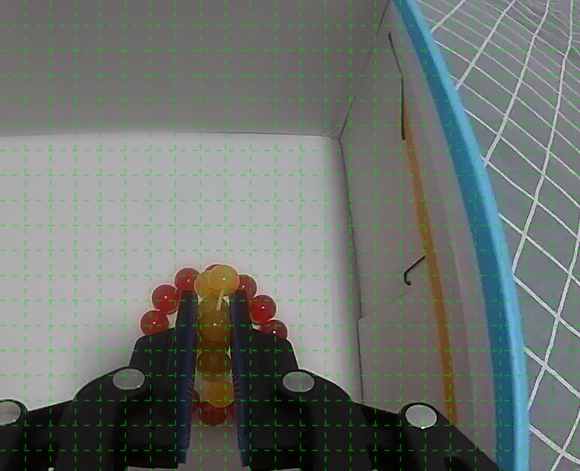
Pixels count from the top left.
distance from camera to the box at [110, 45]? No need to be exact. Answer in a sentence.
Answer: The box at [110, 45] has a depth from the camera of 6 inches.
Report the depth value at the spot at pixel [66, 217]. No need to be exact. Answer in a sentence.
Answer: The distance between the lens and the spot at pixel [66, 217] is 8 inches.
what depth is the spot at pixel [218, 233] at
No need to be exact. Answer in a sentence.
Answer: From where the picture was taken, the spot at pixel [218, 233] is about 8 inches away.
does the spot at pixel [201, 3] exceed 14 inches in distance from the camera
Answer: no
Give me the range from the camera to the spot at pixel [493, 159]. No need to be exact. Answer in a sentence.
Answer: The estimated depth of the spot at pixel [493, 159] from the camera is 11 inches.
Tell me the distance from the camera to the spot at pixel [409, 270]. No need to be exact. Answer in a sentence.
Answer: The z-distance from the camera to the spot at pixel [409, 270] is 6 inches.
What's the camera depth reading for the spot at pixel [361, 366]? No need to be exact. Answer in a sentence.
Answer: The distance between the lens and the spot at pixel [361, 366] is 8 inches.
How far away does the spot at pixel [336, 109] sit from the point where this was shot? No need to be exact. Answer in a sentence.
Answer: From where the picture was taken, the spot at pixel [336, 109] is about 9 inches away.
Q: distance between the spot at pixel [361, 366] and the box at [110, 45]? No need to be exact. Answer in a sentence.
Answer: The real-world distance between the spot at pixel [361, 366] and the box at [110, 45] is approximately 8 inches.
